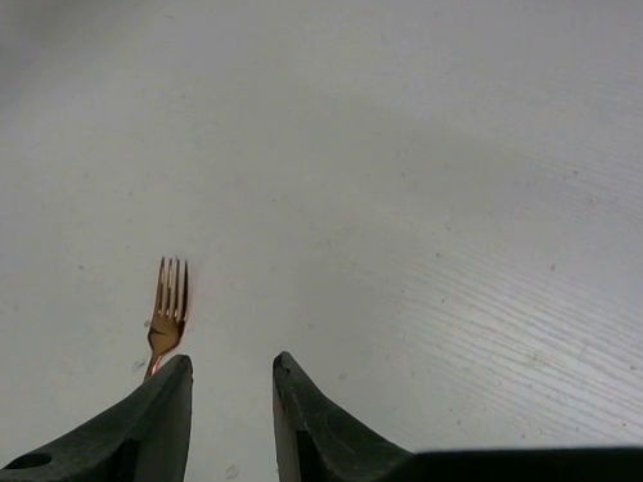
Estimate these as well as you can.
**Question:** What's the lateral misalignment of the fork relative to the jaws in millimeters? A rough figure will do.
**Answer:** 46 mm left, approximately.

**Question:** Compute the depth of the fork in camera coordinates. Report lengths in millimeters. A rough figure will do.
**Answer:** 326 mm or so.

